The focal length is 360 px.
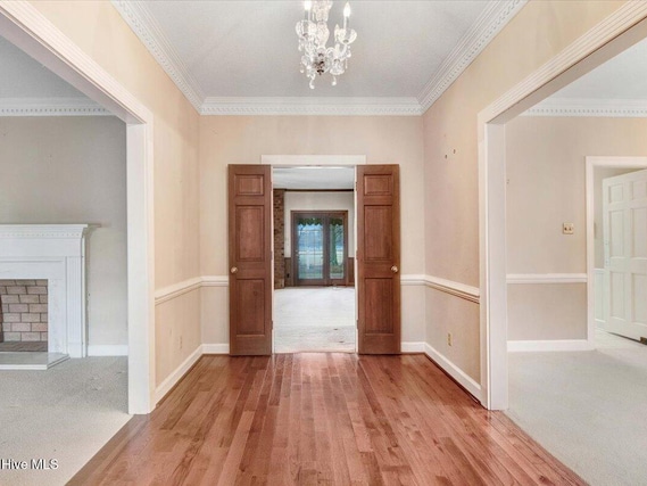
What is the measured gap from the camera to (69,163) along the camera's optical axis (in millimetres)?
4013

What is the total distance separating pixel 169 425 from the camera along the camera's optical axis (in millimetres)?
2490

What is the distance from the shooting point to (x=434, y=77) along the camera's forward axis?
355cm

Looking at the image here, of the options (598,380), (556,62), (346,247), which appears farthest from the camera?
(346,247)

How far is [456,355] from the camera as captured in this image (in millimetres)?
3299

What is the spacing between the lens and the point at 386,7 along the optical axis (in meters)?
2.51

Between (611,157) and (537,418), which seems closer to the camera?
(537,418)

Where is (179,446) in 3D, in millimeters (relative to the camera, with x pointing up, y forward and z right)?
(-1271, 2219, -902)

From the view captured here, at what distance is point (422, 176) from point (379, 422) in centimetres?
273

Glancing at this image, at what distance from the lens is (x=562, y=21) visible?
1.94m

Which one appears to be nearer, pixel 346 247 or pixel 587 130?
pixel 587 130

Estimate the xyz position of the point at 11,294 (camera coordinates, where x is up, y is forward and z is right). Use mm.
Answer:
(-607, 4185, -3693)

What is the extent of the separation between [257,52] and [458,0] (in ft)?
5.34

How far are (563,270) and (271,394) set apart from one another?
3.54 meters

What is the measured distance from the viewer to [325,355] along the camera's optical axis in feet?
13.3

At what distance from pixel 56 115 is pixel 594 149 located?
20.4ft

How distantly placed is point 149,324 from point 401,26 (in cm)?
298

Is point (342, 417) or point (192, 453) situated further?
point (342, 417)

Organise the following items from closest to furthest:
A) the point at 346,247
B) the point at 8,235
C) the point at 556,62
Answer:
the point at 556,62 < the point at 8,235 < the point at 346,247

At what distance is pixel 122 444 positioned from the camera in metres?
2.25

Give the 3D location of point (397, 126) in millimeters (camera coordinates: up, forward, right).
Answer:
(1350, 4177, 859)

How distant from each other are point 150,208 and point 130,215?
0.15 m

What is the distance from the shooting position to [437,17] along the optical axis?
263 centimetres
